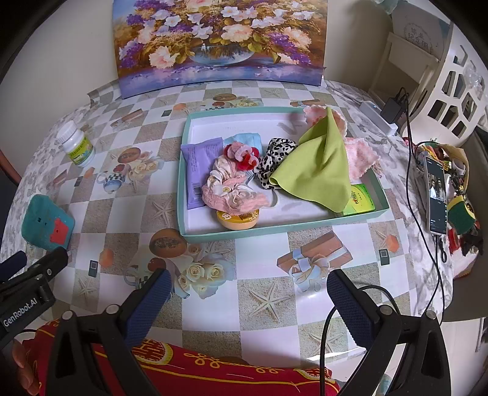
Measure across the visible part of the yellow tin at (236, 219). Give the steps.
Physical span ≈ 4.3 cm
Endpoints: (218, 220), (257, 219)
Span in the image = √((257 − 218)² + (220 − 219)²) = 39 px
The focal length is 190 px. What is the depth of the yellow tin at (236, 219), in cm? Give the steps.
Distance = focal length × physical span / span in the image = 190 × 4.3 / 39 = 20.9 cm
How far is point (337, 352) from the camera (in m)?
0.166
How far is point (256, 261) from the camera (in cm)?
22.0
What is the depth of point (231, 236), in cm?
21.5
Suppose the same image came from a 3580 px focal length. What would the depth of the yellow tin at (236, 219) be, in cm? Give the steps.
Distance = focal length × physical span / span in the image = 3580 × 4.3 / 39 = 394.7 cm
